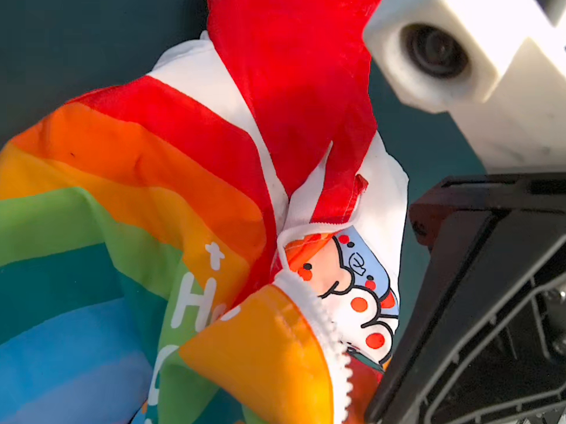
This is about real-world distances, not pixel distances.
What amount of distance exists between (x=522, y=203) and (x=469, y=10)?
0.218ft

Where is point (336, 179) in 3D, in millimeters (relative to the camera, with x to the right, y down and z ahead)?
(47, -23, 335)

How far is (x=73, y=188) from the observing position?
24.2 centimetres

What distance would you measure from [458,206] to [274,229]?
0.502ft

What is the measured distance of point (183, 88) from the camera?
0.885 ft

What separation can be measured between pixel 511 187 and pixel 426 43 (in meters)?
0.064

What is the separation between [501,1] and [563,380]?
0.357 ft

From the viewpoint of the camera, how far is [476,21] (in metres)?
0.092

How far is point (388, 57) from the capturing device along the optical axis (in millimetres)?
112

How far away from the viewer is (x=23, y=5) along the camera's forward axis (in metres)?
0.303

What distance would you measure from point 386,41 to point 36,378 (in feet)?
0.763

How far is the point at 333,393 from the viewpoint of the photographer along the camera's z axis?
3.85 inches

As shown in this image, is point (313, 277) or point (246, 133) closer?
point (246, 133)

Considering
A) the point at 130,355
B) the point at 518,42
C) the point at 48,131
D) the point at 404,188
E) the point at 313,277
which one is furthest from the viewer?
the point at 404,188

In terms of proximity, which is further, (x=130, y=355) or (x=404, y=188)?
(x=404, y=188)

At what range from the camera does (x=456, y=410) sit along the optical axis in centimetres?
11.7

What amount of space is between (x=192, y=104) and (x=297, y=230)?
10.9cm

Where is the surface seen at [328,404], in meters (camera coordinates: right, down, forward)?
(0.012, 0.046, 0.095)

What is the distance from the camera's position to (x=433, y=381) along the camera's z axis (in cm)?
11.0

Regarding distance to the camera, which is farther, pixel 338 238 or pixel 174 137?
pixel 338 238

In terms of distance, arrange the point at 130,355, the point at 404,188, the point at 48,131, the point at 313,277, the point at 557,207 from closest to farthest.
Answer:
the point at 557,207
the point at 130,355
the point at 48,131
the point at 313,277
the point at 404,188

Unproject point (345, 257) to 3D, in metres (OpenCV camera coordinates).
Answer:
(0.055, 0.039, 0.334)

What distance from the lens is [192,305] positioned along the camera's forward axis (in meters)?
0.223
